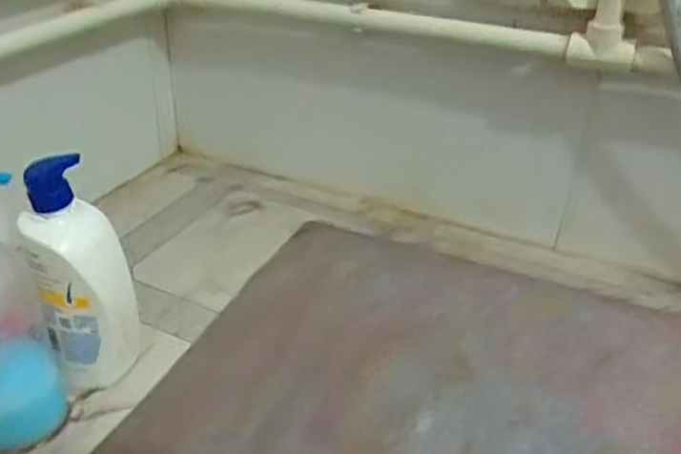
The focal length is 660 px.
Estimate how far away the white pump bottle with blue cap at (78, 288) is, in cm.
61.6
